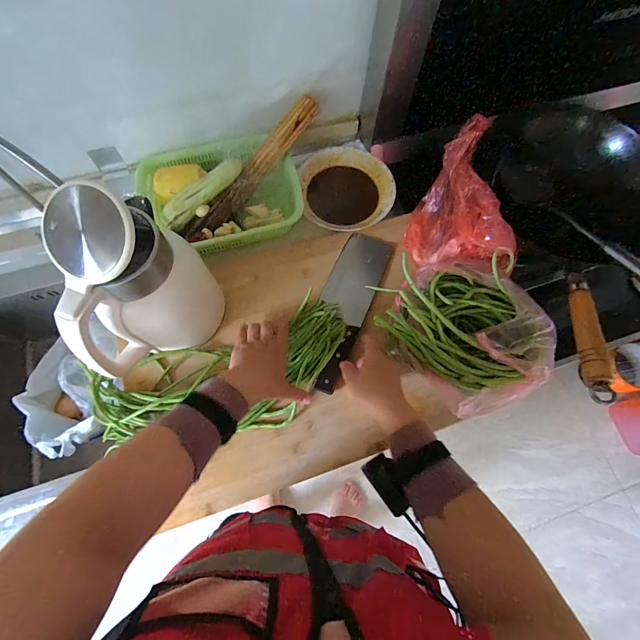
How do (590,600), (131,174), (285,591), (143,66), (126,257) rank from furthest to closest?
(590,600)
(131,174)
(143,66)
(126,257)
(285,591)

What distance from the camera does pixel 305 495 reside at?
1.176 meters

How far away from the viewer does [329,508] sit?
117.4 cm

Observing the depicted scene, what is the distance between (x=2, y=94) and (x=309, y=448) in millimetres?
716

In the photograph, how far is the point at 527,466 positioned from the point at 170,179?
1.448 m

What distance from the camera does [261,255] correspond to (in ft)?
2.070

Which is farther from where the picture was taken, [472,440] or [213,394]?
[472,440]

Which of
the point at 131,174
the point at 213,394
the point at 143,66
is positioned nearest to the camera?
the point at 213,394

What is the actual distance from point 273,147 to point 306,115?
0.270ft

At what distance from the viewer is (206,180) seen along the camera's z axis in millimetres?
592

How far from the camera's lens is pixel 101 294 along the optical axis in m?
0.381

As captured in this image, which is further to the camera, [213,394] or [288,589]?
[213,394]

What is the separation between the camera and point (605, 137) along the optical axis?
55.8 centimetres

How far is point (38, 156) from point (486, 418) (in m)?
1.472

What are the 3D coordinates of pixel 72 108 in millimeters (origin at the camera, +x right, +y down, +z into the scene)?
(-399, -341, 551)

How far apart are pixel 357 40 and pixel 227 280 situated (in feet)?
1.493

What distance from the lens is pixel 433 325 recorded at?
0.505m

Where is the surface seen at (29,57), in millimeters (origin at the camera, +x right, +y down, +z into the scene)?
(-418, -379, 493)

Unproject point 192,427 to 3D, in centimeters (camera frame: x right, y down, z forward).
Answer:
(-13.5, 11.3, 36.1)

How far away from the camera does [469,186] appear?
53.6 centimetres

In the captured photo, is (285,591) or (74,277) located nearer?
(285,591)

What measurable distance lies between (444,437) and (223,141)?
127.6 cm

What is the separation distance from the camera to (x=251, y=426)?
0.527m
